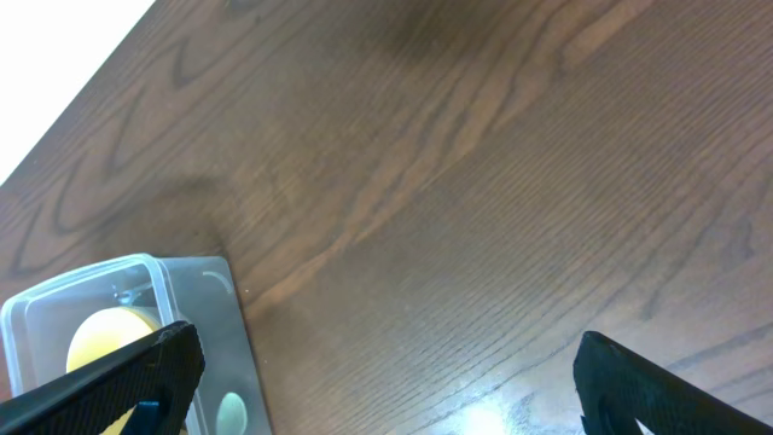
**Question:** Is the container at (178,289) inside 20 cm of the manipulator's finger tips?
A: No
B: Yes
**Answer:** A: No

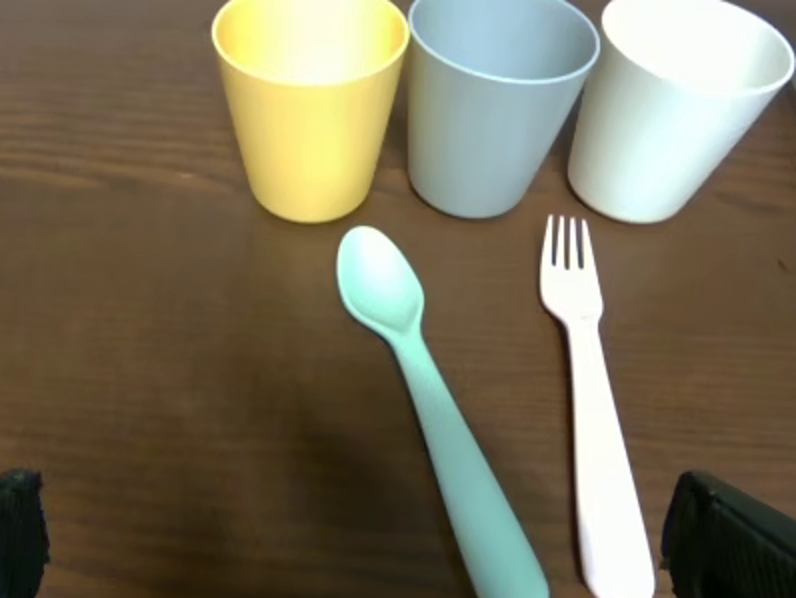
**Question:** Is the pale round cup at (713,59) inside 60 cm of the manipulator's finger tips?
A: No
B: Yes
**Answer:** B: Yes

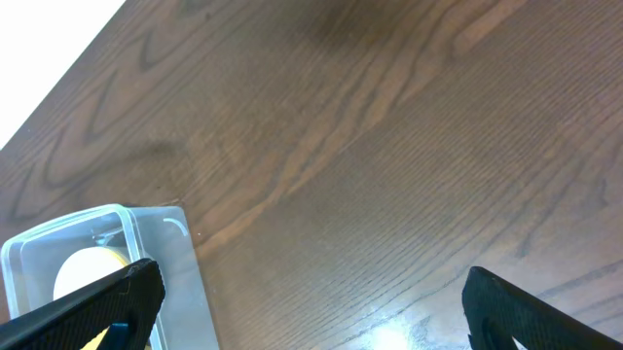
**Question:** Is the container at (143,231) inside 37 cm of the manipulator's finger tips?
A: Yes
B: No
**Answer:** A: Yes

